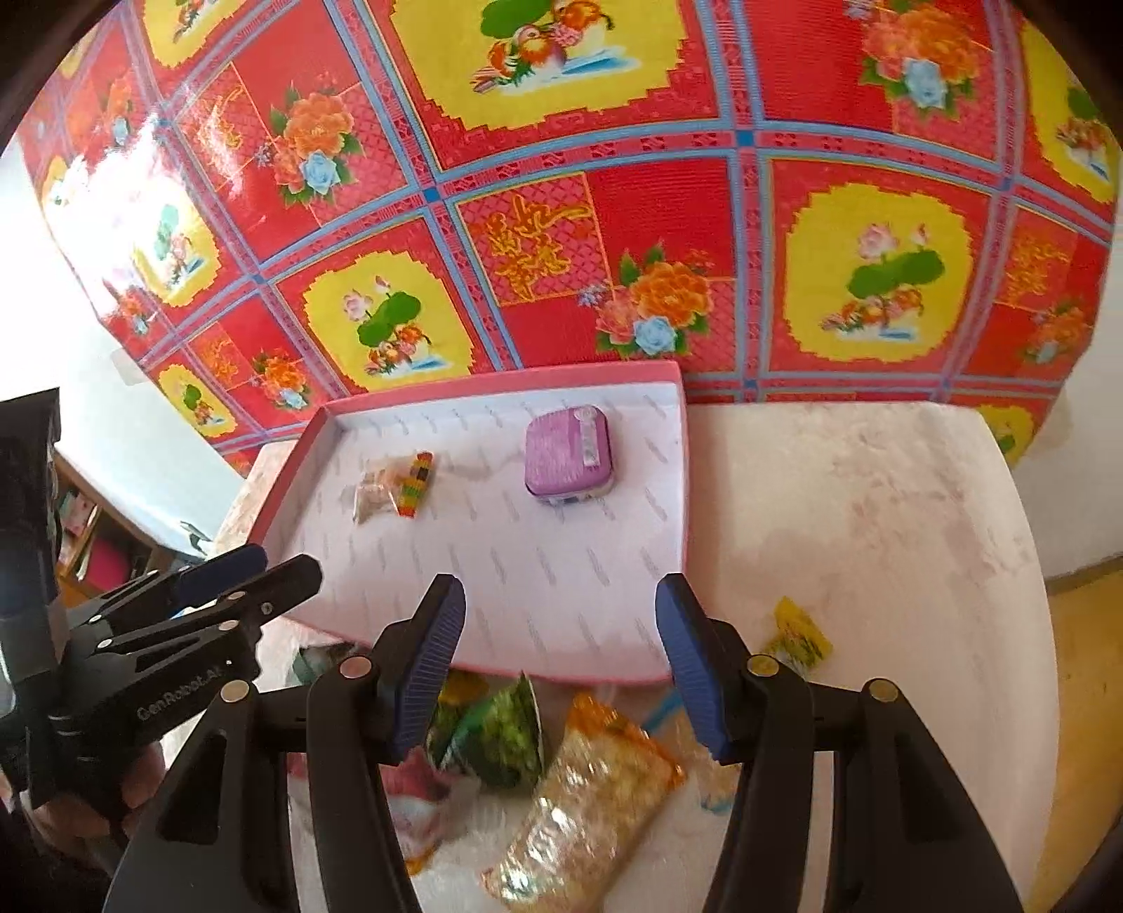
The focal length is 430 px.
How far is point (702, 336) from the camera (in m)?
0.223
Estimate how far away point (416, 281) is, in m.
0.219
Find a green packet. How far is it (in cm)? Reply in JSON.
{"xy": [502, 738], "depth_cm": 13.8}
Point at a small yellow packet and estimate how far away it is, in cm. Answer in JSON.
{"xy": [797, 636], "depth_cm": 14.5}
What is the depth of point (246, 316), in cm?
24.4
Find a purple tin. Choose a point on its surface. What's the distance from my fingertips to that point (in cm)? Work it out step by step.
Where the fingertips would meet: at (566, 589), depth: about 12.9 cm
Purple tin: at (570, 450), depth: about 23.0 cm
Forward = object depth - fingertip depth = 23.0 - 12.9 = 10.1 cm
Right of the fingertips: about 0.3 cm
Down from the fingertips: about -4.7 cm
Distance = sqrt(forward^2 + right^2 + down^2) = sqrt(10.1^2 + 0.3^2 + (-4.7)^2) = 11.1 cm
